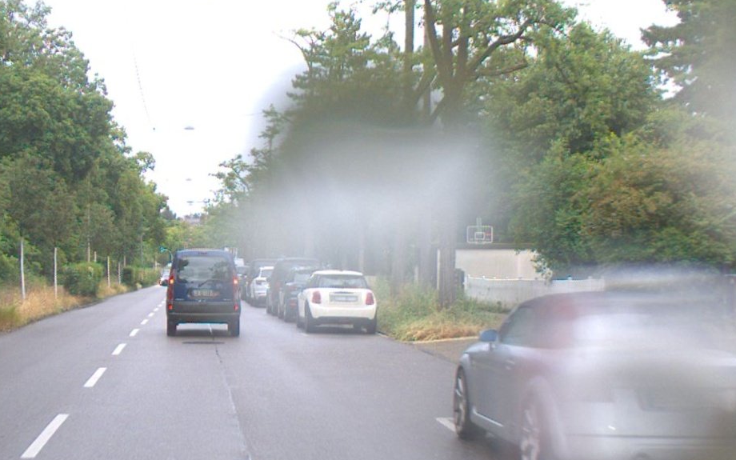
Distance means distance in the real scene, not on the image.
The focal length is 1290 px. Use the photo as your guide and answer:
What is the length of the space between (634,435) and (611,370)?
0.47 metres

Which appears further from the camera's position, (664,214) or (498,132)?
(498,132)

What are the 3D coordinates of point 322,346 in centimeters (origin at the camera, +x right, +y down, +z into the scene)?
(-90, 218, 2551)

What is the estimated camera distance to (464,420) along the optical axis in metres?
11.9

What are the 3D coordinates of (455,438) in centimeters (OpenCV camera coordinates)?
(76, 175, 1145)

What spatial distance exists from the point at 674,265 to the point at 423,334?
17.4 ft

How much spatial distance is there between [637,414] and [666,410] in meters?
0.21

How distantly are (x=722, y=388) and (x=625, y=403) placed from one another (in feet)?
2.23

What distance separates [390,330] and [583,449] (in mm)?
21108

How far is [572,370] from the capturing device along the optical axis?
9235 millimetres

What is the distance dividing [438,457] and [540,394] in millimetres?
1293

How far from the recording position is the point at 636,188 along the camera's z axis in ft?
92.6

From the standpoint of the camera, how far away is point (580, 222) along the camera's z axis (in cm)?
3309

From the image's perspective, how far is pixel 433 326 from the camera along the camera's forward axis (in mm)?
27850

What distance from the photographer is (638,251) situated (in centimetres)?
2772

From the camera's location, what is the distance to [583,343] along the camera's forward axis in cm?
985

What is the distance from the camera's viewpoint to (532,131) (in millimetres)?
58836

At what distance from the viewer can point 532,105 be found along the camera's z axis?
193 feet

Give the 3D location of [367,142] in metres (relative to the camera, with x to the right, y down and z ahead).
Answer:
(-0.05, -2.79, 43.52)
